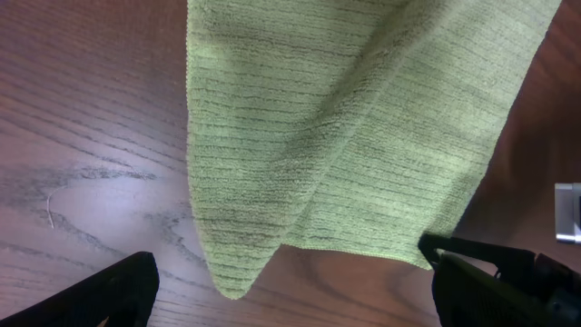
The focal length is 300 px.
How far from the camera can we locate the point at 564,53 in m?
0.257

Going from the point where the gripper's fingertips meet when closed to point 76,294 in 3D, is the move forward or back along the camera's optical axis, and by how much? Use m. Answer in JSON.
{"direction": "back", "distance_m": 0.030}

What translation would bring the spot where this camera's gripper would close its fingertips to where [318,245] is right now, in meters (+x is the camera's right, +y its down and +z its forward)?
(0.023, 0.035, 0.154)

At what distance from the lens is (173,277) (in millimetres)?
226

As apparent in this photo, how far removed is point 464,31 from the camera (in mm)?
230

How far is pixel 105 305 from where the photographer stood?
0.239 feet

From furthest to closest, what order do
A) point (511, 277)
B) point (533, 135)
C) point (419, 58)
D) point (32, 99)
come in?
1. point (533, 135)
2. point (419, 58)
3. point (511, 277)
4. point (32, 99)

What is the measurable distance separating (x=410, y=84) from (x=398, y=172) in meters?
0.071

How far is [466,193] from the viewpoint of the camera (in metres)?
0.272

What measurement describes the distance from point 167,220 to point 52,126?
0.093m

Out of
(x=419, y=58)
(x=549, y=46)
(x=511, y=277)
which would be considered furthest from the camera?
(x=549, y=46)

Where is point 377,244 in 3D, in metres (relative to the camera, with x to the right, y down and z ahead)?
(0.075, 0.072, 0.262)

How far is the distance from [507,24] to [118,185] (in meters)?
0.322

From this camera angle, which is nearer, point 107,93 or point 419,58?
point 107,93

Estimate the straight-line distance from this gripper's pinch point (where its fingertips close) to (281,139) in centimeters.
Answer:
13.2

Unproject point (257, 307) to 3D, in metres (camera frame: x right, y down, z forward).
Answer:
(-0.030, 0.122, 0.250)

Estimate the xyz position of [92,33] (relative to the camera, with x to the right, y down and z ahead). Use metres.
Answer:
(-0.121, -0.079, 0.175)

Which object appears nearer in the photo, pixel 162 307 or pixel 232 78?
pixel 232 78

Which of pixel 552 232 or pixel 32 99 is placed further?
pixel 552 232

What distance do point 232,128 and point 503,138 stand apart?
0.242 metres

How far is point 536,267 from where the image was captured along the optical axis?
0.646 feet

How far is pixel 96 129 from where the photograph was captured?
18.9 centimetres

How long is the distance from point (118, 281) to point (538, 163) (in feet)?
1.162

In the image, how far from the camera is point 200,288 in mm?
234

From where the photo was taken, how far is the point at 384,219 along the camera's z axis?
25.7 cm

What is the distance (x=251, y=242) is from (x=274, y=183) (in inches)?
1.76

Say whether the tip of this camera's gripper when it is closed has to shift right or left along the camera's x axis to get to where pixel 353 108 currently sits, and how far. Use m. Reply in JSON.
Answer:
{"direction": "right", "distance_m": 0.045}
